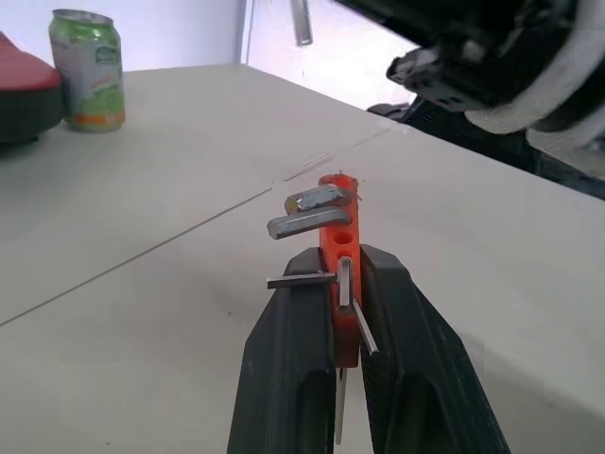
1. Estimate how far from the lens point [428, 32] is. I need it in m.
~0.136 m.
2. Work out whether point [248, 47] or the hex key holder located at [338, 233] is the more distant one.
Point [248, 47].
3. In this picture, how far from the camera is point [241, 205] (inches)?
~13.5 in.
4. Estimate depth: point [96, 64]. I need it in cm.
~37.8 cm.
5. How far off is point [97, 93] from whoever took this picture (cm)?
~39.0 cm.
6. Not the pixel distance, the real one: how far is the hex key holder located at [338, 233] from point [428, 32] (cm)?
~9.5 cm.
